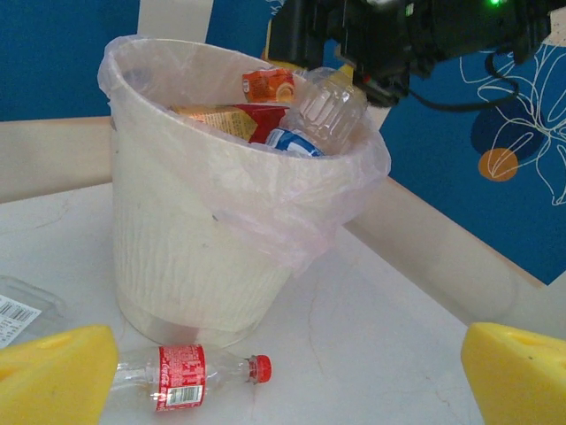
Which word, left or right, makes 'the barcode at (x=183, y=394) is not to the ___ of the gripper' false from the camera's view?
left
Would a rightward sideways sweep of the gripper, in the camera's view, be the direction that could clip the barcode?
no
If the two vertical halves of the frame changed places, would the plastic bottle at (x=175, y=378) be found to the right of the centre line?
yes
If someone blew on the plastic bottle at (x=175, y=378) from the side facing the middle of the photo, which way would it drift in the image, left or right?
left
